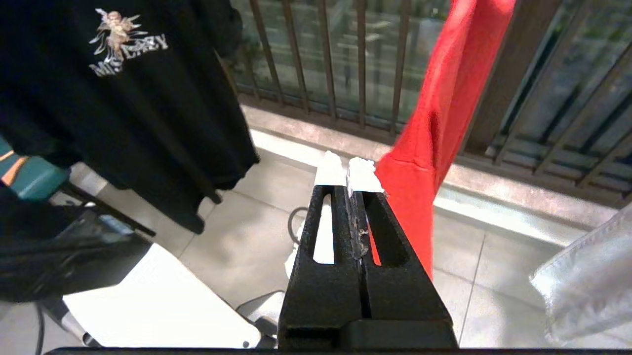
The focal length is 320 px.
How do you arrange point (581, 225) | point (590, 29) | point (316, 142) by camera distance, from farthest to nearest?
point (316, 142) > point (581, 225) > point (590, 29)

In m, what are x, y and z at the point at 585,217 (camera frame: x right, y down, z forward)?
(0.877, 0.131, 1.037)

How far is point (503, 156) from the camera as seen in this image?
3.684 feet

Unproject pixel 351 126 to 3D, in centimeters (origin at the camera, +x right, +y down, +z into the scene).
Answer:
(14.6, -22.0, 138.6)

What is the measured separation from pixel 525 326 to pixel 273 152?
1.33 meters

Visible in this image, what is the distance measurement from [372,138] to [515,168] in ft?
1.77

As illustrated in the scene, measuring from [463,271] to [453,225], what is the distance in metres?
0.20

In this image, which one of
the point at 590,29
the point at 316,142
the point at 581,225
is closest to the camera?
the point at 590,29

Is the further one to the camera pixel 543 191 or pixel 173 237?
pixel 173 237

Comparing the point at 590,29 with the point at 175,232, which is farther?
the point at 175,232

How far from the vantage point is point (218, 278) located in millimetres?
1418

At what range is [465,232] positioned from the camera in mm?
1341

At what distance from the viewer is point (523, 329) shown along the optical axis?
1.14 m

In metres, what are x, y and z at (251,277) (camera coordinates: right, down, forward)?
(-0.287, 0.436, 1.393)

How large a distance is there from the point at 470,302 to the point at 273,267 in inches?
31.65

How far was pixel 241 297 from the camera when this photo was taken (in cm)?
135.0

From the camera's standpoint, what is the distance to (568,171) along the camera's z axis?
1.05 metres

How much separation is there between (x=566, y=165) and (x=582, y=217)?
176 millimetres

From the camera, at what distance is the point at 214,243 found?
152.0 cm

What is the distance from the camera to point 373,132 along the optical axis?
1339 mm

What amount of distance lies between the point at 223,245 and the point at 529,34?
137.7 cm

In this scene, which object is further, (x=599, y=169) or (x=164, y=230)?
(x=164, y=230)

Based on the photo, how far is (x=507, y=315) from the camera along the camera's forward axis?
3.858 ft
